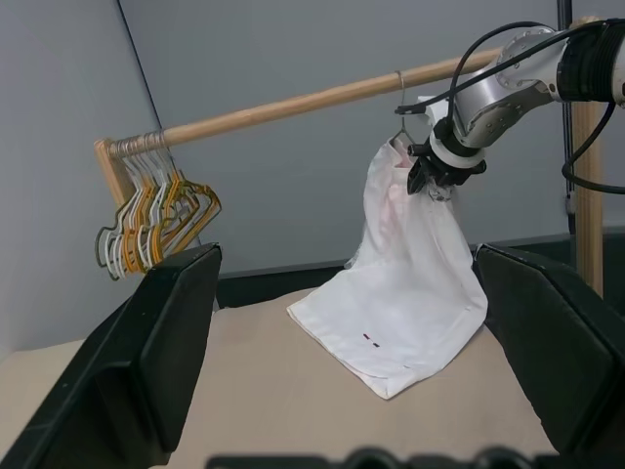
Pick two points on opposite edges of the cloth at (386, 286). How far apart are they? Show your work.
Actual size ≈ 24.3 cm
Edge pixels: (329, 351), (452, 213)
Apparent size = √((452 - 329)² + (351 - 213)²) = 185 px
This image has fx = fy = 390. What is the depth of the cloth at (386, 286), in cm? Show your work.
Depth = focal length × actual size / apparent size = 390 × 24.3 / 185 = 51.2 cm
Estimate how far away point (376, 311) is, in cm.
55.8
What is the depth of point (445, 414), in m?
0.357
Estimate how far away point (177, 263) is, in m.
0.082
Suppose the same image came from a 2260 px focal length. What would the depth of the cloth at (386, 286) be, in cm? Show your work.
Depth = focal length × actual size / apparent size = 2260 × 24.3 / 185 = 296.9 cm
